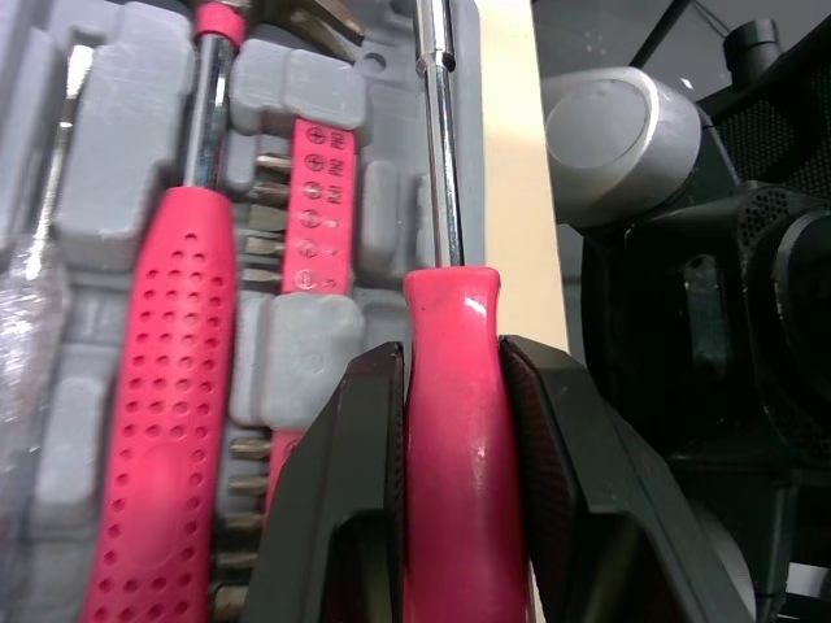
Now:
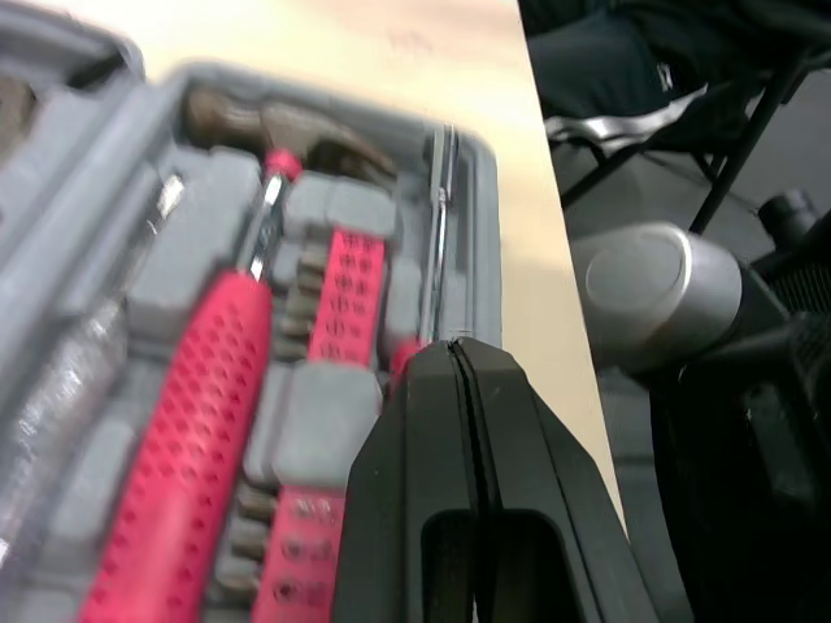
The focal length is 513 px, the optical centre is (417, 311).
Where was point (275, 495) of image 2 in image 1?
[267, 436]
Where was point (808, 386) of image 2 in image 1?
[744, 262]
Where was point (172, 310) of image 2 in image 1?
[116, 240]
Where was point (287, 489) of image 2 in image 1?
[278, 434]
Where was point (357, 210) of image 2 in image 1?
[318, 92]
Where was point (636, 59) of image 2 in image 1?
out of view
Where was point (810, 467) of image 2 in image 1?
[728, 335]
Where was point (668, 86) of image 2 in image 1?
out of view
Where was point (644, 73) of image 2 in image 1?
out of view
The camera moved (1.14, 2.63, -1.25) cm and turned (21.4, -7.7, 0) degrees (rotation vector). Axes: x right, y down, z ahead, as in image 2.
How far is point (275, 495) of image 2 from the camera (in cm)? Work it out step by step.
In image 1: (267, 436)
Lens distortion: small
With the camera's turn undone = (267, 436) rotated by (-21.4, 7.7, 0) degrees = (320, 663)
Shift in y = 663 − 495 = 168 px
Pixels from centre = 663 − 311 = 352 px
Depth = (focal length × move down − pixels from centre × move ahead) ÷ shift = (513 × 2.63 − 352 × (-1.25)) ÷ 168 = (1349.19 − (-440)) ÷ 168 = 1789.19 ÷ 168 = 10.6 cm
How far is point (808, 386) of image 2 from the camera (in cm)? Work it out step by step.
In image 1: (744, 262)
Lens distortion: small
With the camera's turn undone = (744, 262) rotated by (-21.4, 7.7, 0) degrees = (866, 463)
Shift in y = 463 − 386 = 77 px
Pixels from centre = 463 − 311 = 152 px
Depth = (focal length × move down − pixels from centre × move ahead) ÷ shift = (513 × 2.63 − 152 × (-1.25)) ÷ 77 = (1349.19 − (-190)) ÷ 77 = 1539.19 ÷ 77 = 20.0 cm
